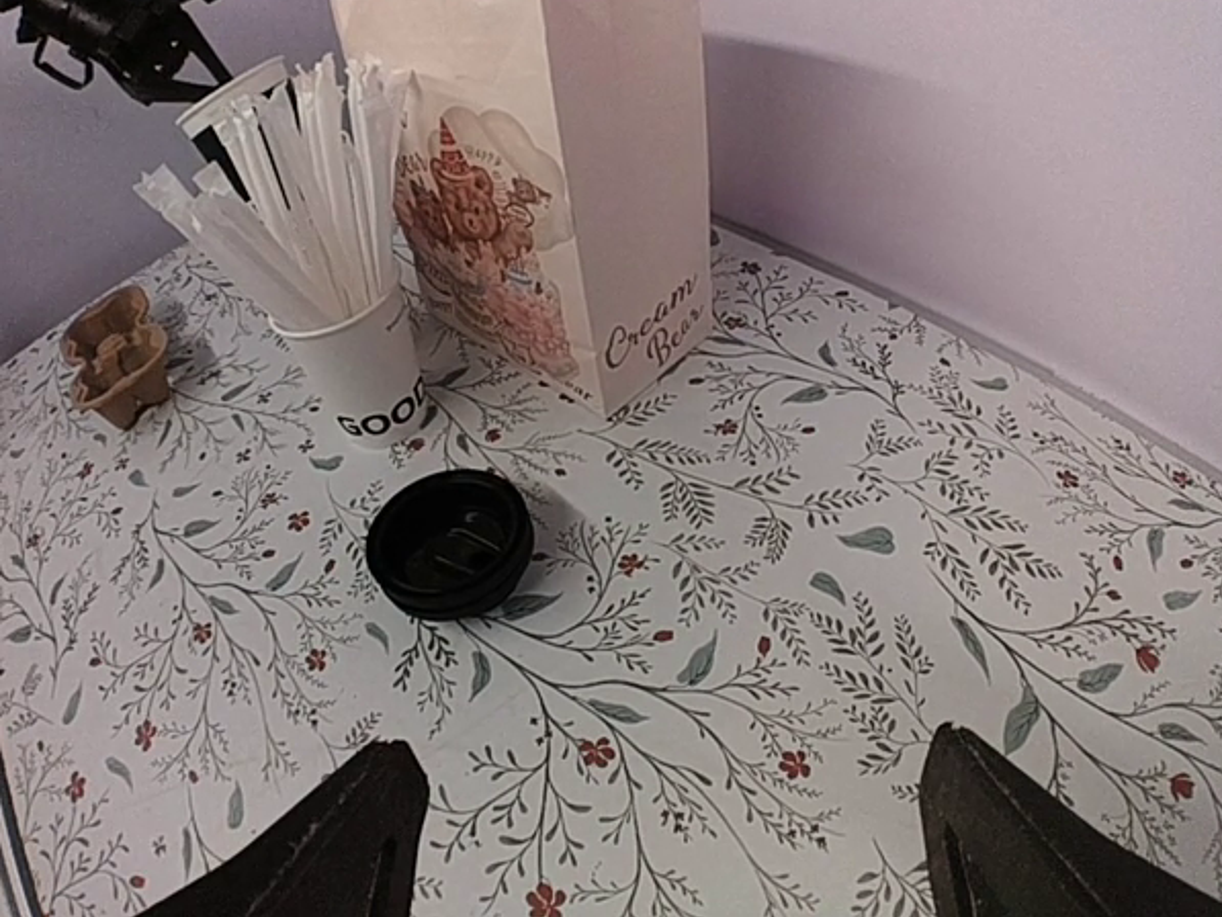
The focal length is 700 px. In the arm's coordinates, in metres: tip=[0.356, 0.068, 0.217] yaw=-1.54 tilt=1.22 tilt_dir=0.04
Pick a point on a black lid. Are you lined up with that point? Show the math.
Black lid: pixel (453, 535)
Where the gripper would land if it went straight down: (688, 906)
Gap right in the picture ≈ -0.123 m
Gap up in the picture ≈ 0.192 m
Picture right, in the arm's axes = (cos(yaw), sin(yaw)) = (cos(-1.54), sin(-1.54)) = (0.031, -1.000)
Picture up, in the arm's axes = (-sin(yaw), cos(yaw)) = (1.000, 0.031)
Move = gap right · picture right + gap up · picture up = -0.123 · (0.031, -1.000) + 0.192 · (1.000, 0.031) = (0.188, 0.129) m
New position = tip + move = (0.356, 0.068) + (0.188, 0.129) = (0.544, 0.197) m
Distance to move = √(0.188² + 0.129²) = 0.228 m
Lined up (within 0.02 m)? 0.228 ≥ 0.02, so no
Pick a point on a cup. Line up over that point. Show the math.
Cup: pixel (361, 361)
Where the gripper would land if it went straight down: (688, 906)
Gap right in the picture ≈ -0.180 m
Gap up in the picture ≈ 0.270 m
Picture right, in the arm's axes = (cos(yaw), sin(yaw)) = (cos(-1.54), sin(-1.54)) = (0.031, -1.000)
Picture up, in the arm's axes = (-sin(yaw), cos(yaw)) = (1.000, 0.031)
Move = gap right · picture right + gap up · picture up = -0.180 · (0.031, -1.000) + 0.270 · (1.000, 0.031) = (0.264, 0.188) m
New position = tip + move = (0.356, 0.068) + (0.264, 0.188) = (0.620, 0.256) m
Distance to move = √(0.264² + 0.188²) = 0.324 m
Lined up before moving (within 0.02 m)? 0.324 ≥ 0.02, so no
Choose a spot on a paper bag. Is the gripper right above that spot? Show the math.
Paper bag: pixel (553, 172)
Where the gripper would land if it went straight down: (688, 906)
Gap right in the picture ≈ -0.052 m
Gap up in the picture ≈ 0.293 m
Picture right, in the arm's axes = (cos(yaw), sin(yaw)) = (cos(-1.54), sin(-1.54)) = (0.031, -1.000)
Picture up, in the arm's axes = (-sin(yaw), cos(yaw)) = (1.000, 0.031)
Move = gap right · picture right + gap up · picture up = -0.052 · (0.031, -1.000) + 0.293 · (1.000, 0.031) = (0.291, 0.061) m
New position = tip + move = (0.356, 0.068) + (0.291, 0.061) = (0.647, 0.129) m
Distance to move = √(0.291² + 0.061²) = 0.297 m
Lined up (within 0.02 m)? 0.297 ≥ 0.02, so no
